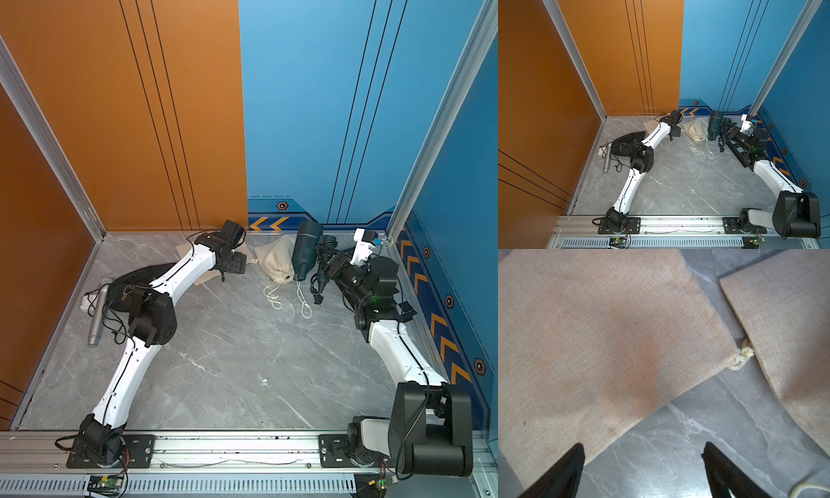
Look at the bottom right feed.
### Report fingertip-to-full pouch at x=798, y=324 range.
15.3 cm

### Report fingertip-to-flat pouch at x=583, y=346 range.
10.5 cm

